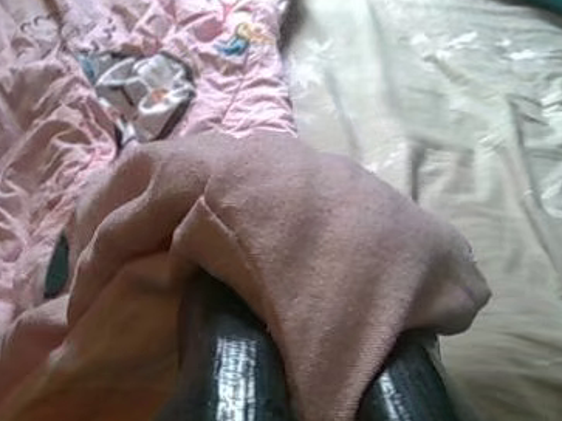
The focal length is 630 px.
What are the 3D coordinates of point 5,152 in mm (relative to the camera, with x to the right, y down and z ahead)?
(-273, -57, 611)

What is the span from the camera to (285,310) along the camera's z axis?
0.216 ft

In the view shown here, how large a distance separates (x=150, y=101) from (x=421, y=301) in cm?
67.9

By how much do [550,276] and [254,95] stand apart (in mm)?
380

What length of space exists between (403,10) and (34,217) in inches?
28.11

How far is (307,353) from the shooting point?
0.205ft

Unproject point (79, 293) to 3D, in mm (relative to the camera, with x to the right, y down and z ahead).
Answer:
(-39, 16, 117)

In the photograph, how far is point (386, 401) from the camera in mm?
58

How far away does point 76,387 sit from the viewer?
123mm

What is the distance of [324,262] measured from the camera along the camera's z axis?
0.071 m

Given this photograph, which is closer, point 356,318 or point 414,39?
point 356,318

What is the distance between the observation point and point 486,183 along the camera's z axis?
2.263 ft

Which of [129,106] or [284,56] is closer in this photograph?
[129,106]

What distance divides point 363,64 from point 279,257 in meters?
0.839

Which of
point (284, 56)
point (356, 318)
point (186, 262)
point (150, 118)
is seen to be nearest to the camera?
point (356, 318)

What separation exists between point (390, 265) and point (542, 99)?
2.901 feet

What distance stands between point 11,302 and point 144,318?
415 millimetres

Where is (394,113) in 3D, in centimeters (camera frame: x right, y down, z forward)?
(13.6, -11.6, 78.4)

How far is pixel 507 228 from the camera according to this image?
0.630 m

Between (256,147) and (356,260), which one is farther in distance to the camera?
(256,147)

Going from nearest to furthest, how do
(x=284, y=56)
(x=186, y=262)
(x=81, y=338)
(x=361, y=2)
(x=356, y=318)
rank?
(x=356, y=318)
(x=186, y=262)
(x=81, y=338)
(x=284, y=56)
(x=361, y=2)

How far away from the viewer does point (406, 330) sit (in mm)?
68

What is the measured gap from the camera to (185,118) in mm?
701
